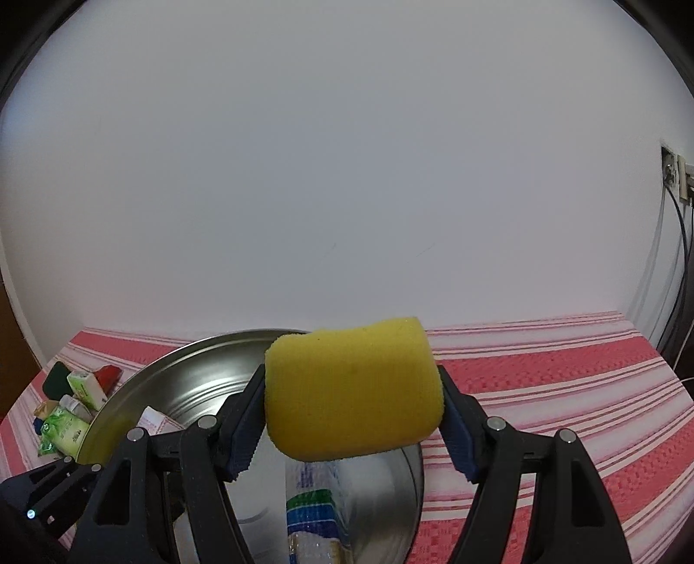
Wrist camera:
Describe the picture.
A black gripper holds a yellow sponge above a round metal container on a red-and-white striped cloth, with small items to the left and a white wall behind.
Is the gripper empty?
No, it's holding something.
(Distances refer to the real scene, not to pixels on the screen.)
Checking: how far is the point at 384,206 from the point at 517,441?
26.3cm
Give me the depth of the yellow sponge at 351,391.
Depth: 8.9cm.
Which is closest to the camera between the point at 499,441 and the red-and-white striped cloth at 542,378?
The point at 499,441.
Measure the straight-line distance from the red-and-white striped cloth at 542,378 to the yellow sponge at 351,391.
Best guess: 24.0cm.
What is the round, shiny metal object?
A metal bowl or tin.
